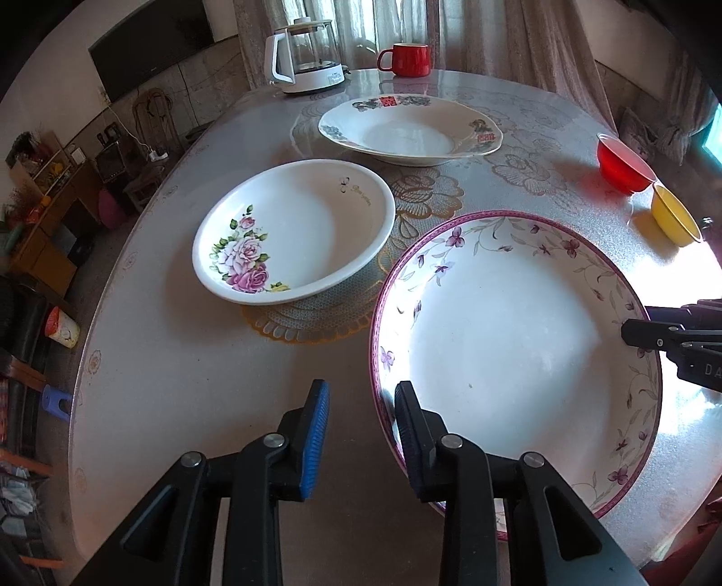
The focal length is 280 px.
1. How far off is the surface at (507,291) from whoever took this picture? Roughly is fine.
163 millimetres
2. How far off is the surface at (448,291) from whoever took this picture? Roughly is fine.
166 millimetres
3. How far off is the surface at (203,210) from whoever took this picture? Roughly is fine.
250 millimetres
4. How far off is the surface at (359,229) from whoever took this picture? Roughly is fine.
200 millimetres
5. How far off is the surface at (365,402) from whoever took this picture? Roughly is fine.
145 millimetres
